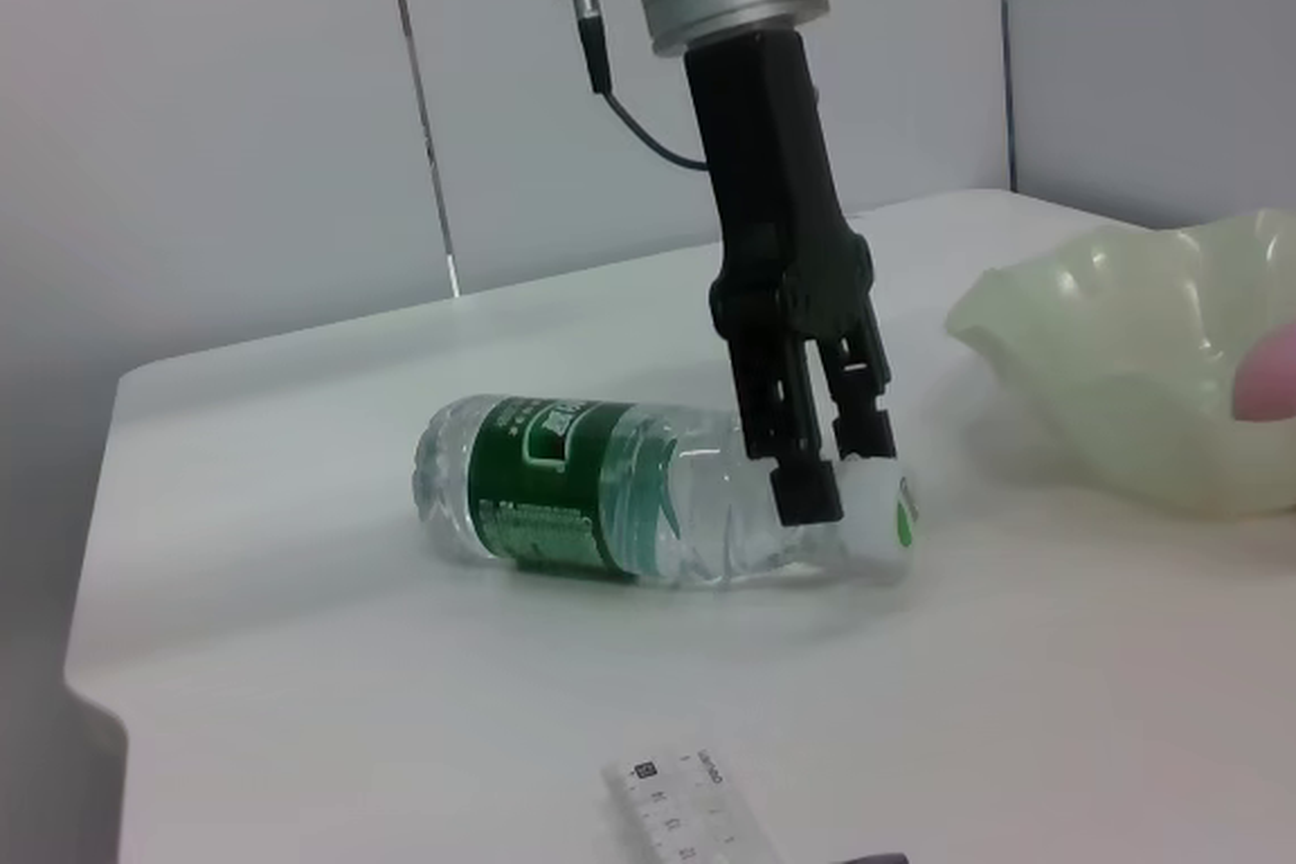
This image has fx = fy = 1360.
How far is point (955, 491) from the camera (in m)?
0.509
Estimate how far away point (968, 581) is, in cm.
44.3
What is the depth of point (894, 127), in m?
0.937
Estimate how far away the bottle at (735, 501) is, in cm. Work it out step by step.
Physical span ≈ 18.0 cm
Opposite edges: (417, 466), (914, 521)
Span in pixels = √((914 - 417)² + (521 - 466)²) = 500 px
Depth = focal length × physical span / span in pixels = 1360 × 18.0 / 500 = 49.0 cm
